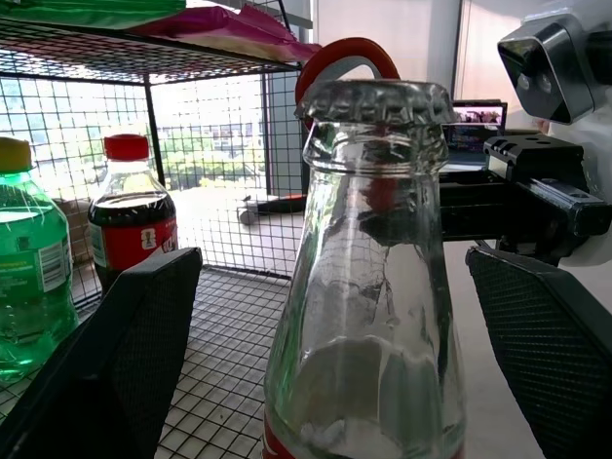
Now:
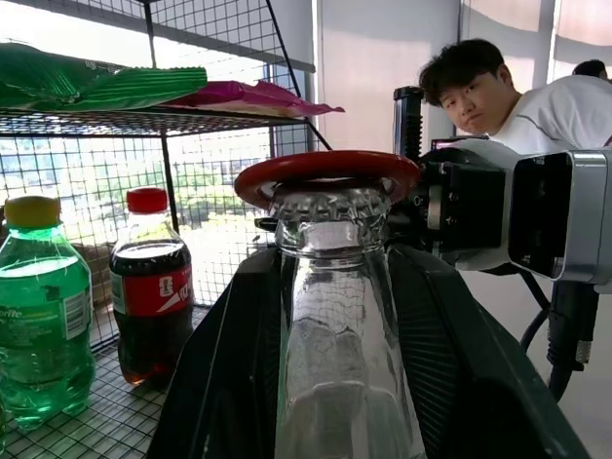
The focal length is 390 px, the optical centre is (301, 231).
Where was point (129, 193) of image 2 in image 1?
[106, 138]
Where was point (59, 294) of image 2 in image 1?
[34, 244]
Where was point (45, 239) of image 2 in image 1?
[15, 185]
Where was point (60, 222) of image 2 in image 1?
[32, 168]
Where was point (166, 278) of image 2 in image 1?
[148, 230]
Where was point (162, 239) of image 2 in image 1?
[145, 191]
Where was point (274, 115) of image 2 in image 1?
[264, 57]
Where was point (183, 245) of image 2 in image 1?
[167, 195]
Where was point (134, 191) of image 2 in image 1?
[113, 136]
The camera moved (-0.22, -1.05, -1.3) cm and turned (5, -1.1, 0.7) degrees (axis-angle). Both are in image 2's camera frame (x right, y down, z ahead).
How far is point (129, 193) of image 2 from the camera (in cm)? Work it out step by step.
In image 1: (106, 138)
Lens distortion: small
With the camera's turn undone = (106, 138) rotated by (-5, 1.1, -0.7) degrees = (117, 176)
Disparity in y = 176 − 193 = -17 px
Pixels from centre = 176 − 231 = -55 px
Depth = (focal length × move down − pixels from centre × move ahead) / disparity = (390 × (-1.05) − (-55) × (-1.3)) / (-17) = (-409.5 − 71.5) / (-17) = -481 / (-17) = 28.3 cm
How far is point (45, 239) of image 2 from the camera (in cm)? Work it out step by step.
In image 1: (15, 185)
Lens distortion: small
With the camera's turn undone = (15, 185) rotated by (-5, 1.1, -0.7) degrees = (28, 223)
Disparity in x = 28 − 45 = -17 px
Pixels from centre = 28 − 301 = -273 px
Depth = (focal length × move right − pixels from centre × move ahead) / disparity = (390 × (-0.22) − (-273) × (-1.3)) / (-17) = (-85.8 − 354.9) / (-17) = -440.7 / (-17) = 25.9 cm
